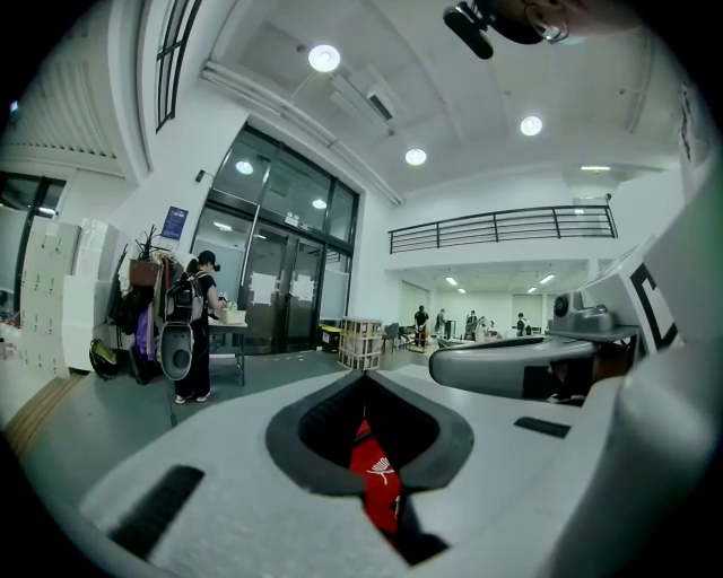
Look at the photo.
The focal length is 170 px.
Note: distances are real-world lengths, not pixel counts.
Question: Kindly provide the distance between the point at 416,174 and the point at 450,160.
Answer: 1.1 meters

Question: Say which is more distant from the camera: the point at 459,231 or the point at 277,165.
Answer: The point at 459,231

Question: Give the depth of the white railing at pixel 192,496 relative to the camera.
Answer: No white railing in view

